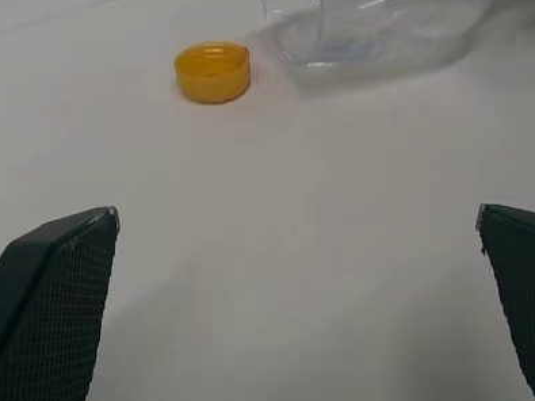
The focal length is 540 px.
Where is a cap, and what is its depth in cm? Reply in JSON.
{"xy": [213, 71], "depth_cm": 22.2}
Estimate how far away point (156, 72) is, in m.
0.232
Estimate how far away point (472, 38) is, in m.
0.242
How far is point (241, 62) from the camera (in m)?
0.216
